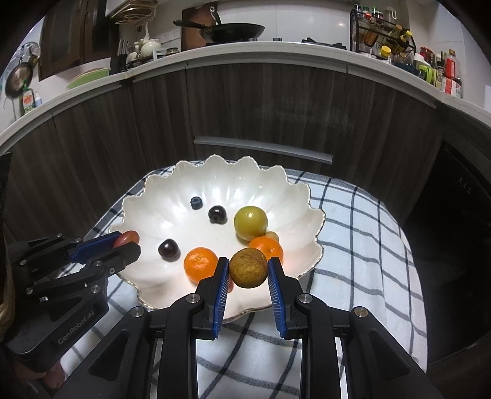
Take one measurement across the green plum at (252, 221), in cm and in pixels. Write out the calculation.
True size: about 4.6 cm
Opposite edges: (234, 227), (266, 217)
Size in the image = sqrt((266 - 234)^2 + (227 - 217)^2) = 34 px
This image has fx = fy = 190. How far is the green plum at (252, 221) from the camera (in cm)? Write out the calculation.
Depth = focal length * true size / size in the image = 190 * 4.6 / 34 = 25.7 cm
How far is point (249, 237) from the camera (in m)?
0.254
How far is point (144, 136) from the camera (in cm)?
86.0
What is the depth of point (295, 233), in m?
0.258
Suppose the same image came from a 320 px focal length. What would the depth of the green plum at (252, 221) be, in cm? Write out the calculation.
Depth = focal length * true size / size in the image = 320 * 4.6 / 34 = 43.3 cm
